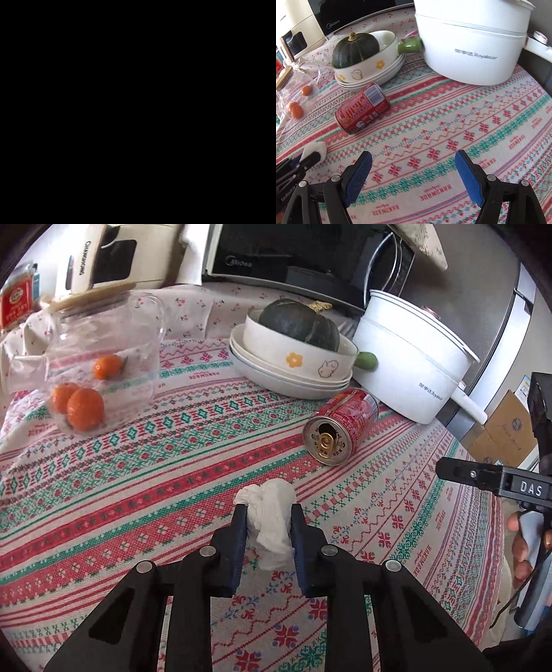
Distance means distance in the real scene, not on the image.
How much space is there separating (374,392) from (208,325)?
289mm

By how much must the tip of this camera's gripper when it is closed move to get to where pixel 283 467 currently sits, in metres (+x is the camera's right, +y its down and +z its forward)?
(0.011, -0.026, 0.046)

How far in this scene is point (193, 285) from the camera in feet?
0.77

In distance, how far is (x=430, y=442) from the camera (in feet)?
0.96

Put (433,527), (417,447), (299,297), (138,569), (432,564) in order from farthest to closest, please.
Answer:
(299,297), (417,447), (433,527), (432,564), (138,569)

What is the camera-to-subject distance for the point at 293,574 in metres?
0.12

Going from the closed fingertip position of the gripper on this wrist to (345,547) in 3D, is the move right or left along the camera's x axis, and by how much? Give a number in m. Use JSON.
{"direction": "right", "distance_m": 0.056}

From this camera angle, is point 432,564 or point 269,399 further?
point 269,399

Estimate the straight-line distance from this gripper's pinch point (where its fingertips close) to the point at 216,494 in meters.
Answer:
0.04

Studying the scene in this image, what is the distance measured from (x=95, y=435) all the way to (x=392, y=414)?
1.305 ft

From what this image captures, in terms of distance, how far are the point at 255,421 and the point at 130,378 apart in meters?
0.17

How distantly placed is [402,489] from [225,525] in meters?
0.18

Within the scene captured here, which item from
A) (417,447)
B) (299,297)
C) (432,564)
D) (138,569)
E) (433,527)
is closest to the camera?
(138,569)

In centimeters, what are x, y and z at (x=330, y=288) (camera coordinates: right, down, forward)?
(11.3, -31.2, 29.0)

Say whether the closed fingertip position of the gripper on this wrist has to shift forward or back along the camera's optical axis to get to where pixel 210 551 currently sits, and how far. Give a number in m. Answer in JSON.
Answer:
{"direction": "back", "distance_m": 0.054}

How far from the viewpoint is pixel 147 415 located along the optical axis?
17.4 cm

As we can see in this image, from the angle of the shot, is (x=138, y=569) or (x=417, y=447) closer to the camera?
(x=138, y=569)

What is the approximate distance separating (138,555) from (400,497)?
228mm

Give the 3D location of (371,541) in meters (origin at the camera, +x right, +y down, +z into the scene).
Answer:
(0.082, 0.069, 0.148)

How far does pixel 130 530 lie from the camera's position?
108 mm

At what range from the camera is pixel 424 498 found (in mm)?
195

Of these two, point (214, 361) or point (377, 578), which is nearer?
point (377, 578)

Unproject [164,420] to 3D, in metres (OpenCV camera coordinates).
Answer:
(-0.097, -0.033, 0.176)

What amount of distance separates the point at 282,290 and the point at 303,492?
0.35 m

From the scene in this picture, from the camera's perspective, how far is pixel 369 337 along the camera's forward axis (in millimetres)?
272

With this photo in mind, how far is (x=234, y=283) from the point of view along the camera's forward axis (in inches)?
9.96

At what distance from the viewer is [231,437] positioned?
0.18m
